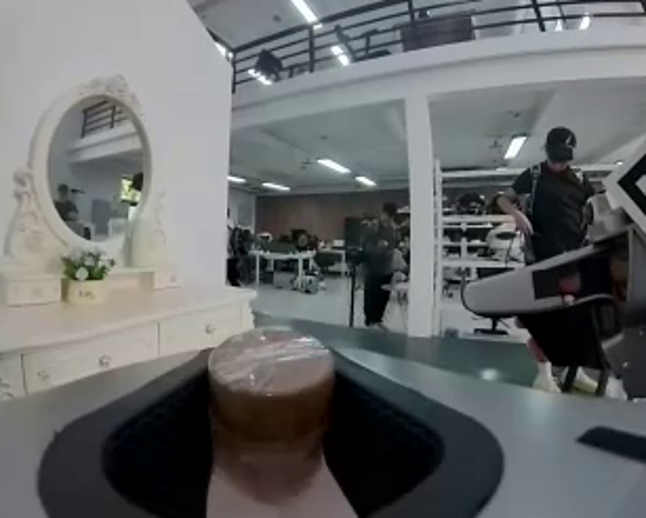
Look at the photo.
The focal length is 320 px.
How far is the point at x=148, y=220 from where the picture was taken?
Maybe 1.19 m.
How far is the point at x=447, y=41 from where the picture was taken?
Maybe 2.91 m.
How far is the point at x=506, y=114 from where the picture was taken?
Maybe 3.72 m.
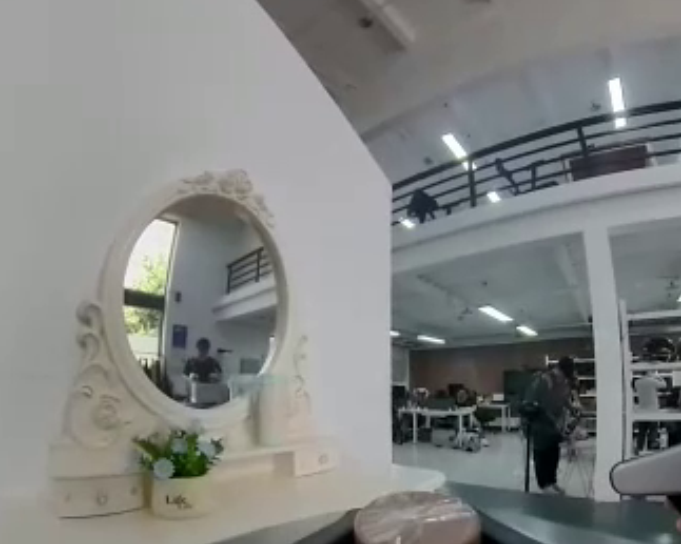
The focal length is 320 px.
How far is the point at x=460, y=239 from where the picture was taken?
Maybe 3.23 m.
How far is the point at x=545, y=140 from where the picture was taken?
Maybe 3.09 m.
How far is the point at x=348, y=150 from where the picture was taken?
Maybe 1.47 m.
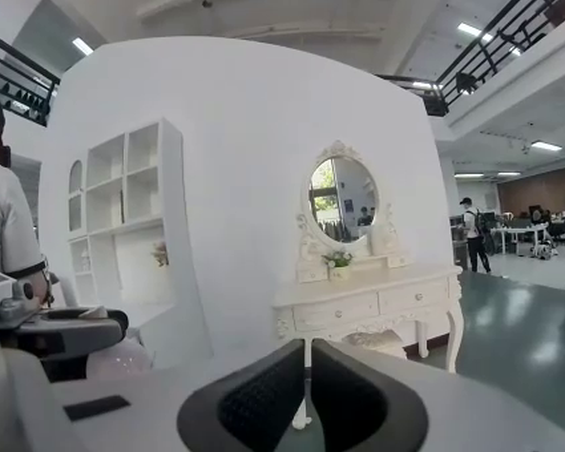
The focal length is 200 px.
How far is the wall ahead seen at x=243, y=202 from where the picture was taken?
Maybe 1.30 m.
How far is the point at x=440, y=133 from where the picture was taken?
Maybe 2.60 m.
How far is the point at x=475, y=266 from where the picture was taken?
Maybe 3.02 m.
